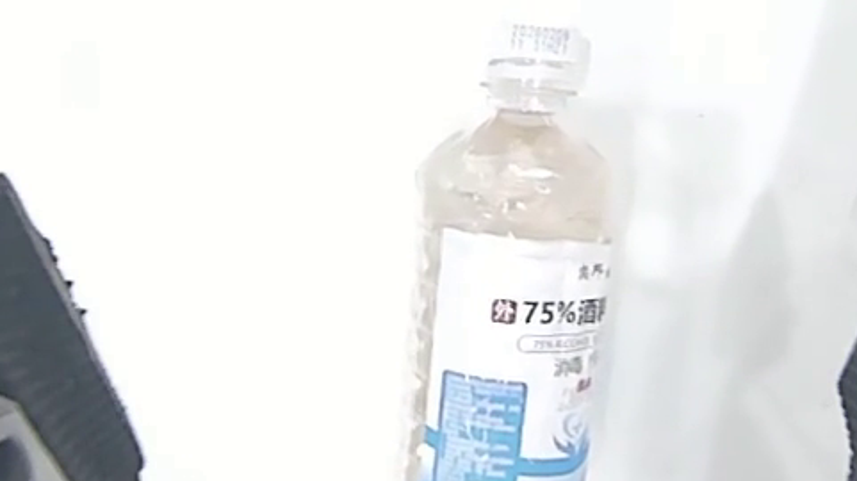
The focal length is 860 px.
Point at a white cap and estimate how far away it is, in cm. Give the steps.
Position in the image: (526, 50)
Opposite edges: (490, 45), (589, 63)
Size in the image = √((589 - 490)² + (63 - 45)²) = 101 px
Physical size ≈ 3.3 cm
Depth = focal length × physical size / size in the image = 860 × 3.3 / 101 = 28.1 cm
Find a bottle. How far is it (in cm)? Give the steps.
Position in the image: (510, 312)
Opposite edges: (417, 299), (607, 313)
Size in the image = √((607 - 417)² + (313 - 299)²) = 191 px
Physical size ≈ 6.0 cm
Depth = focal length × physical size / size in the image = 860 × 6.0 / 191 = 27.0 cm
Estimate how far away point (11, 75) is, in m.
0.320
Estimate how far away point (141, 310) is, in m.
0.333
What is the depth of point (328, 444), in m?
0.336
